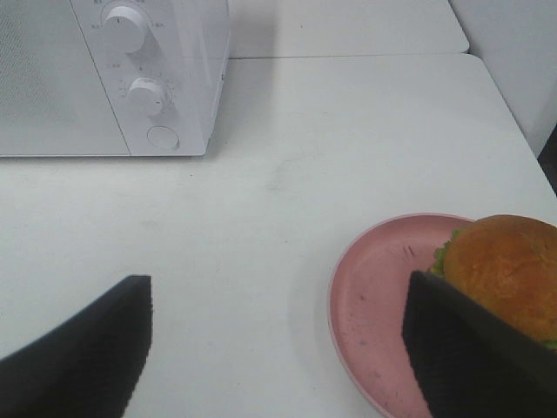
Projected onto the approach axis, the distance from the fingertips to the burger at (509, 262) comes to 17 cm.
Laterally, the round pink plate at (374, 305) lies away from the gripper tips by 9 cm to the right.
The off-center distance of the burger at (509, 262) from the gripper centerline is 17 cm to the right.
